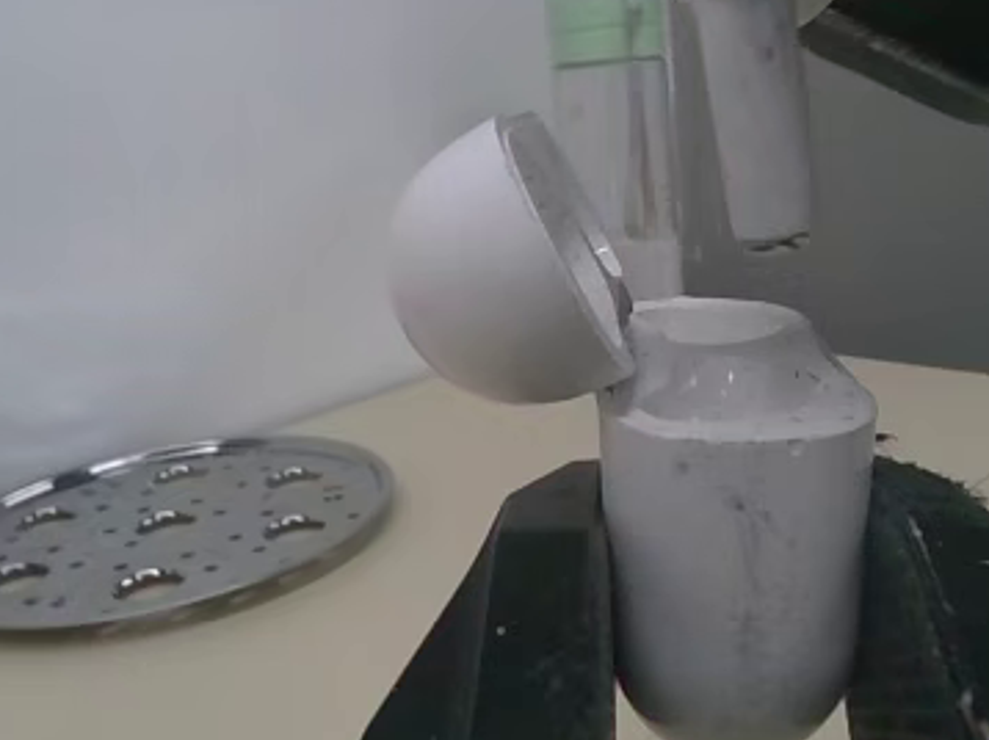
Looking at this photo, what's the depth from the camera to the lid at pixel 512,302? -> 7.4cm
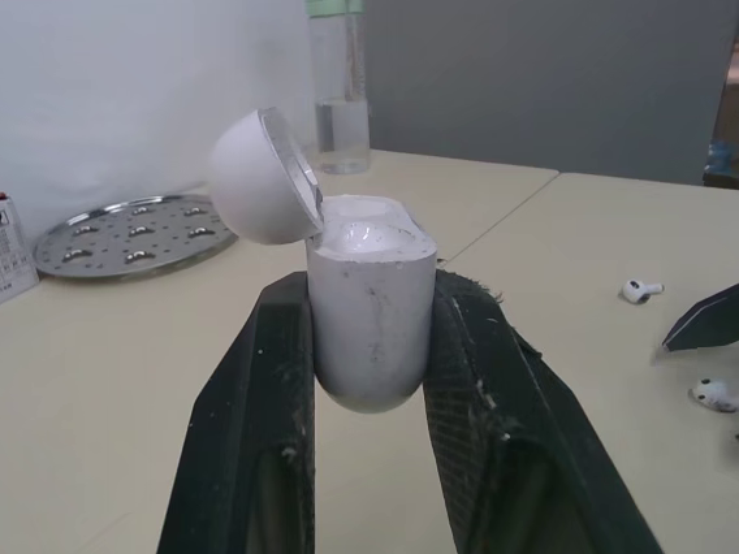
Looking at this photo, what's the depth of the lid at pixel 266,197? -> 7.5cm
